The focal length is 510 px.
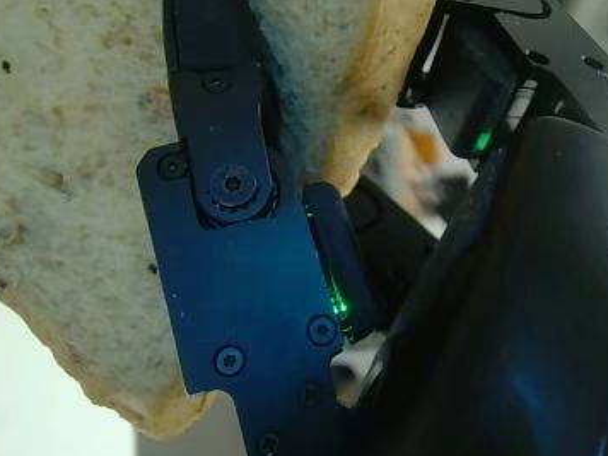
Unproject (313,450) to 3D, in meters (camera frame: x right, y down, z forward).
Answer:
(0.001, 0.031, 0.071)

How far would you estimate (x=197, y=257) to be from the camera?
7.9 cm

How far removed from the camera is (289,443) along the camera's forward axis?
0.072m

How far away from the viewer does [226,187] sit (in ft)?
0.261

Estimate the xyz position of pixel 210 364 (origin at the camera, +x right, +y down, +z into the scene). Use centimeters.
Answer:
(-1.3, 2.0, 7.6)

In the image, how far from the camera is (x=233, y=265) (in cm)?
7.8

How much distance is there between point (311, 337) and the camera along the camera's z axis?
74mm

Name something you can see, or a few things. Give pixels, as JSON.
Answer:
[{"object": "bread", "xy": [65, 110]}]

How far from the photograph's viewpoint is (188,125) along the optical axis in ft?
0.270

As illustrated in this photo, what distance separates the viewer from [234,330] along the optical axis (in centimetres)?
7.6

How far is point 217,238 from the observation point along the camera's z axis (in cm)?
7.9
